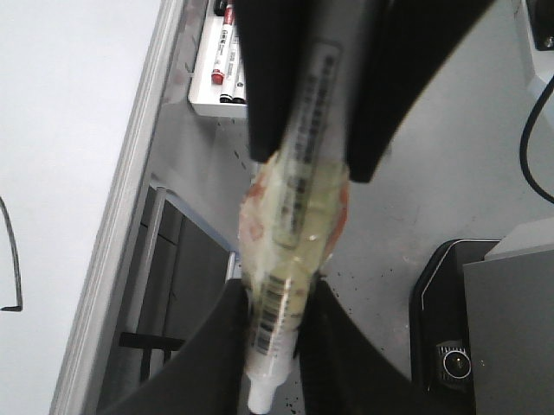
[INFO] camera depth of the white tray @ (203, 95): 485 millimeters
